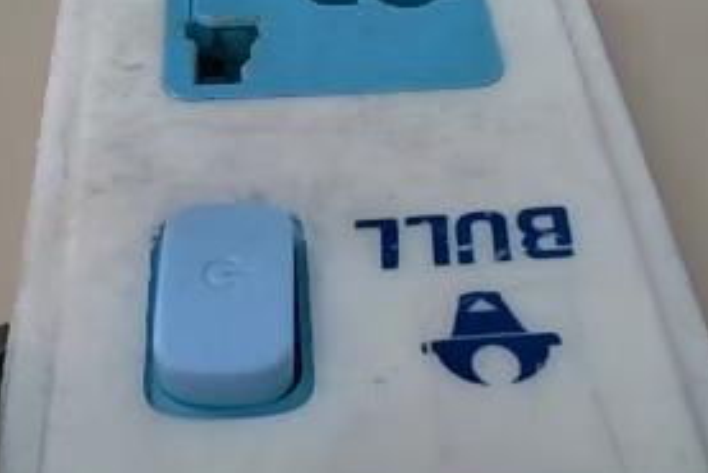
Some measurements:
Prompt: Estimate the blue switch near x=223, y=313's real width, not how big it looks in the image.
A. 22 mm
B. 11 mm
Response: B

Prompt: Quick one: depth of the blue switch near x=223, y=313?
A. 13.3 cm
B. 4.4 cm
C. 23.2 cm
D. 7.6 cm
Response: D

